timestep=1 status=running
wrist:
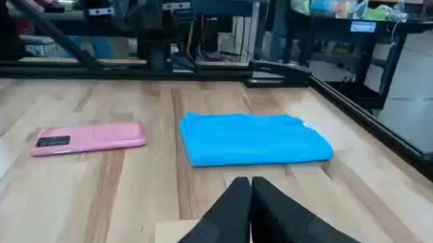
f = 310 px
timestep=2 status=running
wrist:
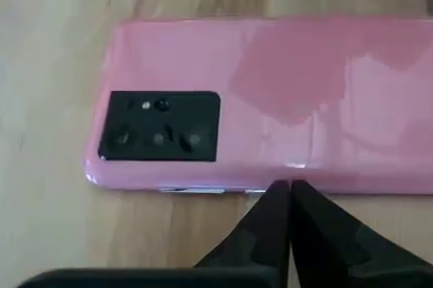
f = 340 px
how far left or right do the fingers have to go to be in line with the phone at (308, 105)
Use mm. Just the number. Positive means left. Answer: -7
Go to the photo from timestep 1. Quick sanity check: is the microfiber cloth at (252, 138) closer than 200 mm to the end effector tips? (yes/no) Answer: no
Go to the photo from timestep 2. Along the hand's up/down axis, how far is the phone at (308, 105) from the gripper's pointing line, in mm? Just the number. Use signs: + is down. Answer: -23
